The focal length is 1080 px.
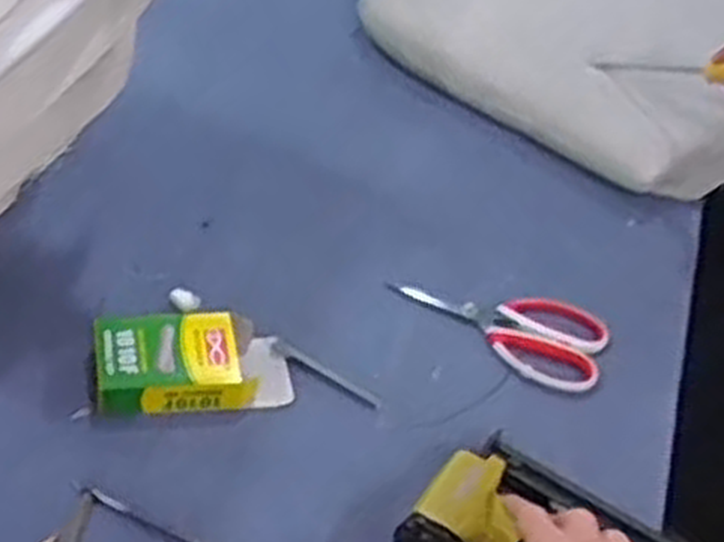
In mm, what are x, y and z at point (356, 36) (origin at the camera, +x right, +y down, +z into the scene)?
(-9, -259, 1245)

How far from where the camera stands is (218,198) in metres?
1.008

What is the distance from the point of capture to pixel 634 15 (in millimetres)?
1231

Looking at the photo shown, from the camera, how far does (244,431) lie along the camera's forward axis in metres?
0.831

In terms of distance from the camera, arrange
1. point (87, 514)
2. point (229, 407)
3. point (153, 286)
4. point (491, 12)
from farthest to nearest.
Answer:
point (491, 12) > point (153, 286) > point (229, 407) > point (87, 514)

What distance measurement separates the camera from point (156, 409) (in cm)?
82.2

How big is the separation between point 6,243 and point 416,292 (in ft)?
1.209

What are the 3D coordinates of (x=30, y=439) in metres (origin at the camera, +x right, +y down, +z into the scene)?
(-0.247, 0.125, 0.780)

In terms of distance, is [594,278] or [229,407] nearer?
[229,407]

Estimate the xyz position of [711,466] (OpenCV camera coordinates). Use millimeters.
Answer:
(400, 229, 1316)

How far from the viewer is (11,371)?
2.744 ft

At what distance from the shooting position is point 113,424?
81.1cm

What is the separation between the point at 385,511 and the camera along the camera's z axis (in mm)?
803

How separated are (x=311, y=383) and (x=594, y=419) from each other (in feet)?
0.750

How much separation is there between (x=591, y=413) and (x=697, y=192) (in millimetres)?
364

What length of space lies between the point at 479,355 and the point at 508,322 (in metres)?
0.048

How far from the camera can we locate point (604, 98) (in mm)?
1195

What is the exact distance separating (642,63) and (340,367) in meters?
0.483

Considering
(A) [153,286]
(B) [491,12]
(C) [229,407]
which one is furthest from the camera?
(B) [491,12]

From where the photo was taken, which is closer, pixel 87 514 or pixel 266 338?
pixel 87 514

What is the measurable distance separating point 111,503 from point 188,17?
635mm

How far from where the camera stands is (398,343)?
941 mm

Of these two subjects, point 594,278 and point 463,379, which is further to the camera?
point 594,278
